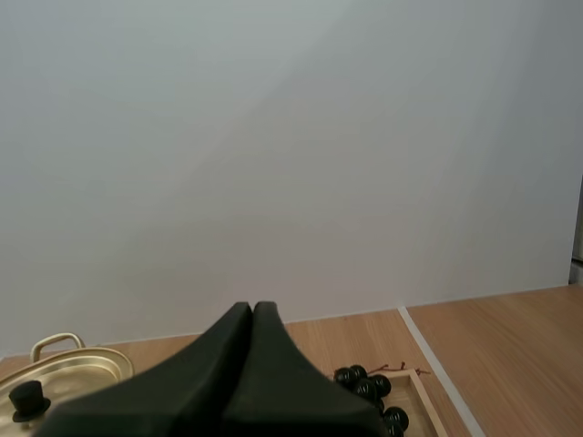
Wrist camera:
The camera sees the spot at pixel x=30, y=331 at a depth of 21 inches.
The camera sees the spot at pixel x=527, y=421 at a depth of 13 inches.
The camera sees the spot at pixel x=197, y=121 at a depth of 17 inches.
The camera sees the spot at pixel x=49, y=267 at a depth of 19 inches.
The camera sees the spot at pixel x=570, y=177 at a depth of 19 inches.
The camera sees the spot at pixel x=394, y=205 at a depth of 19 inches.
